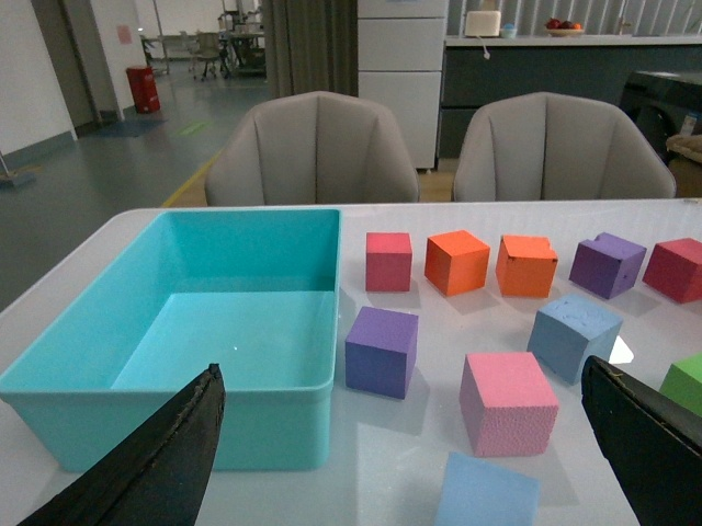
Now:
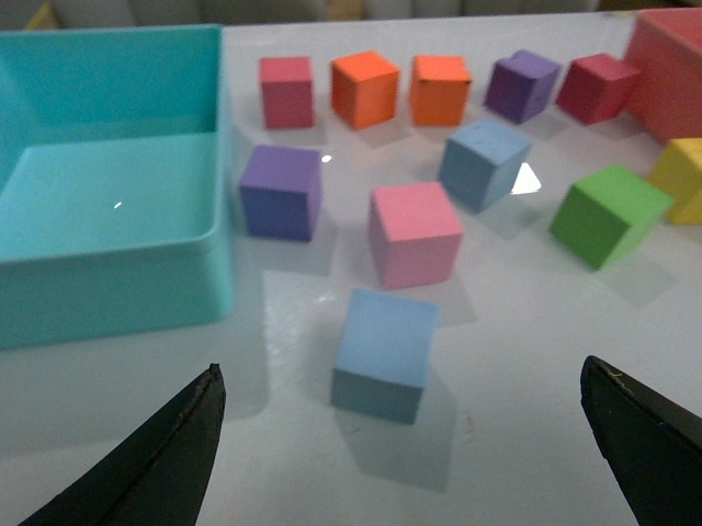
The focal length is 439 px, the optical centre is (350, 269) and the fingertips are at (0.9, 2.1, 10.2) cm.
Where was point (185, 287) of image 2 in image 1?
[290, 433]
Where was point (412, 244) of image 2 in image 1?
[508, 413]
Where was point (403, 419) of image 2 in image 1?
out of view
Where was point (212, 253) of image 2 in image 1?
[321, 403]
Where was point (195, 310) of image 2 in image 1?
[295, 456]
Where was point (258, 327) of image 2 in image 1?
[350, 480]
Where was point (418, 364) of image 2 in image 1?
out of view
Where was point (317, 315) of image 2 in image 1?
[409, 475]
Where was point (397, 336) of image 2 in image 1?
[496, 508]
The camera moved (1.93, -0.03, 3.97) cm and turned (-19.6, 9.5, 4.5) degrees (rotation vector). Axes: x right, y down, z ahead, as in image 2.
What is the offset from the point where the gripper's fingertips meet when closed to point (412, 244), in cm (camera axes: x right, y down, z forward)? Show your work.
Match in image 1: (508, 413)
Lens distortion: small
Corrected for the turn = (508, 413) rotated by (19.6, -9.5, -4.5) degrees = (428, 246)
Parallax in x = 428 − 412 = 16 px
Pixels from centre = 428 − 350 = 78 px
Depth = (focal length × move right − pixels from centre × move ahead) / parallax = (439 × 1.93 − 78 × 3.97) / 16 = (847.27 − 309.66) / 16 = 537.61 / 16 = 33.6 cm
Right of the camera = (x − centre x) × depth / focal length = (412 − 350) × 33.6 / 439 = 4.7 cm
Down from the camera = (y − centre y) × depth / focal length = (244 − 269) × 33.6 / 439 = -1.9 cm
Offset = (right, down, depth) − fingertips = (4.7, -1.9, 33.6) − (0.9, 2.1, 10.2) = (3.8, -4.0, 23.4) cm
Between the fingers? no
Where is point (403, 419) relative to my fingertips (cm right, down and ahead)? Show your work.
Match in image 1: out of view, so can't triangulate
Estimated depth ≈ 29.0 cm
Right of the camera = (x − centre x) × depth / focal length = (403 − 350) × 29.0 / 439 = 3.5 cm
Down from the camera = (y − centre y) × depth / focal length = (419 − 269) × 29.0 / 439 = 9.9 cm
Offset = (right, down, depth) − fingertips = (3.5, 9.9, 29.0) − (0.9, 2.1, 10.2) = (2.6, 7.8, 18.8) cm
Between the fingers? no
